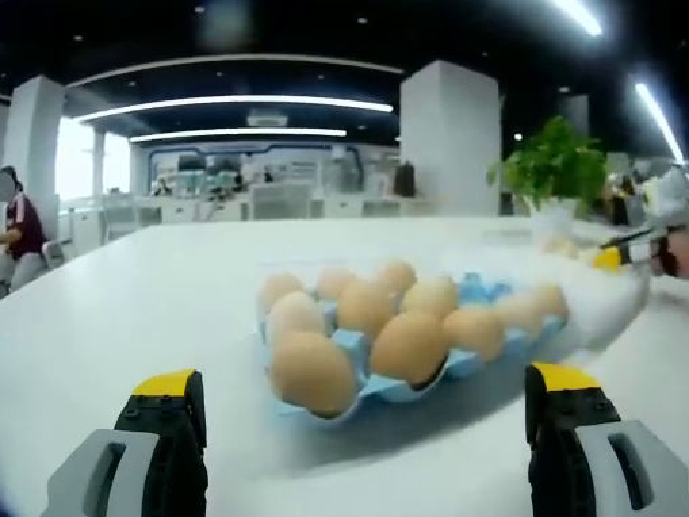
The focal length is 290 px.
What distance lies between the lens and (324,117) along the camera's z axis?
5175mm

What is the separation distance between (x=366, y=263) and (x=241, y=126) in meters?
5.565

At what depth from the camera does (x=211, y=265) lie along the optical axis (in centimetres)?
44.2

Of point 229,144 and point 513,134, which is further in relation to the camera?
point 229,144

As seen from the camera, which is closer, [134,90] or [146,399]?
[146,399]

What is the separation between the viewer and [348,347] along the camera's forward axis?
0.512 feet

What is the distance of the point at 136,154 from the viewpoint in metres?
4.957

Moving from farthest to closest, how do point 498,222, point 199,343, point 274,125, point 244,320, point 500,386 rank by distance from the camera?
1. point 274,125
2. point 498,222
3. point 244,320
4. point 199,343
5. point 500,386

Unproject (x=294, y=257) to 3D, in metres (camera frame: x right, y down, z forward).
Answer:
(-0.089, -0.001, 0.508)

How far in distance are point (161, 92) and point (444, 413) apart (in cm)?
534.4

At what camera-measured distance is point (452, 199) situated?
3206mm

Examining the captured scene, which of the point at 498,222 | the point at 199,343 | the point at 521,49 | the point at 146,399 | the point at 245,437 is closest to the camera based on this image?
the point at 146,399

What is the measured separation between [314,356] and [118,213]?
9.974 ft

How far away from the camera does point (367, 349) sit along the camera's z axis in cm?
15.9

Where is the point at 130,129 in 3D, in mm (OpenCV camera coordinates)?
(-4654, -2631, 4417)

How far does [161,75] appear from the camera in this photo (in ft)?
9.575

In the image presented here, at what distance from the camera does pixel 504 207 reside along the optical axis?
10.999ft

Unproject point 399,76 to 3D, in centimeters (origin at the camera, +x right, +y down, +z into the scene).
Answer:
(81.5, -274.2, 366.0)

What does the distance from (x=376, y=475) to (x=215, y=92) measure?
5.265 meters

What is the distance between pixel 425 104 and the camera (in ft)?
10.583

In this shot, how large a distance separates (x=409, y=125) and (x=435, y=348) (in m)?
4.099

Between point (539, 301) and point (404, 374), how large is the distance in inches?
5.02

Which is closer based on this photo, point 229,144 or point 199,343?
point 199,343
